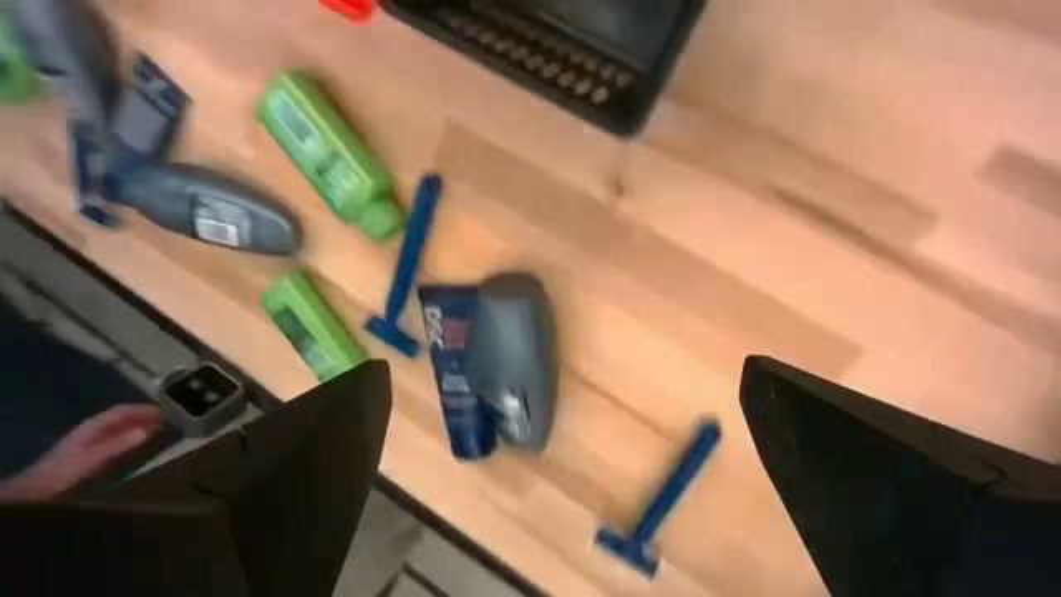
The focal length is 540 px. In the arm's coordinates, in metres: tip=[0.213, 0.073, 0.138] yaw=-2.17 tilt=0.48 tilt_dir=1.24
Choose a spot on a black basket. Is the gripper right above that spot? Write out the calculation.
Black basket: at (587, 50)
Spot straight below the gripper: (711, 194)
Offset right in the image ~ -0.054 m
Offset up in the image ~ 0.054 m
Image right, in the arm's axes = (cos(yaw), sin(yaw)) = (cos(-2.17), sin(-2.17)) = (-0.564, -0.826)
Image up, in the arm's axes = (-sin(yaw), cos(yaw)) = (0.826, -0.564)
Move = offset right * image right + offset up * image up = -0.054 * (-0.564, -0.826) + 0.054 * (0.826, -0.564) = (0.075, 0.014) m
New position = tip + move = (0.213, 0.073) + (0.075, 0.014) = (0.288, 0.087) m
Distance to move = sqrt(0.075**2 + 0.014**2) = 0.076 m
Lined up (within 0.02 m)? 0.076 >= 0.02, so no
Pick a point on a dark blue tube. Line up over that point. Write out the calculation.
Dark blue tube: at (448, 300)
Spot straight below the gripper: (711, 194)
Offset right in the image ~ -0.130 m
Offset up in the image ~ -0.077 m
Image right, in the arm's axes = (cos(yaw), sin(yaw)) = (cos(-2.17), sin(-2.17)) = (-0.564, -0.826)
Image up, in the arm's axes = (-sin(yaw), cos(yaw)) = (0.826, -0.564)
Move = offset right * image right + offset up * image up = -0.130 * (-0.564, -0.826) + (-0.077) * (0.826, -0.564) = (0.010, 0.151) m
New position = tip + move = (0.213, 0.073) + (0.010, 0.151) = (0.223, 0.224) m
Distance to move = sqrt(0.010**2 + 0.151**2) = 0.151 m
Lined up before the move (within 0.02 m)? 0.151 >= 0.02, so no
